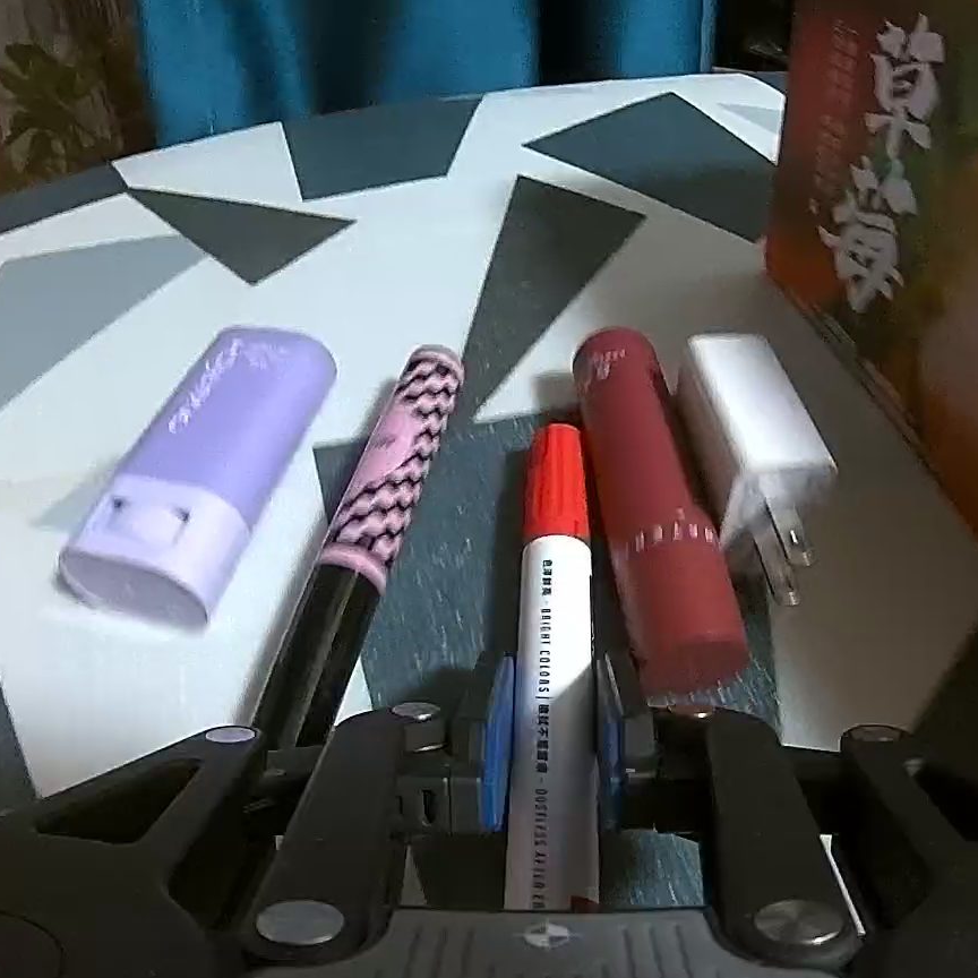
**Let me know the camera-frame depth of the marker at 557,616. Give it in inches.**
5.9

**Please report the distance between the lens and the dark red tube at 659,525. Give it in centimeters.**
16.5

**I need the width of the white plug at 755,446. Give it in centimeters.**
2.6

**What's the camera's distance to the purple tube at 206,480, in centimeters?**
17.5

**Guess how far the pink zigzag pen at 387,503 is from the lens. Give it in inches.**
7.2

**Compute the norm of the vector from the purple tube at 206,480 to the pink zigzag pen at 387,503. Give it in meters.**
0.041

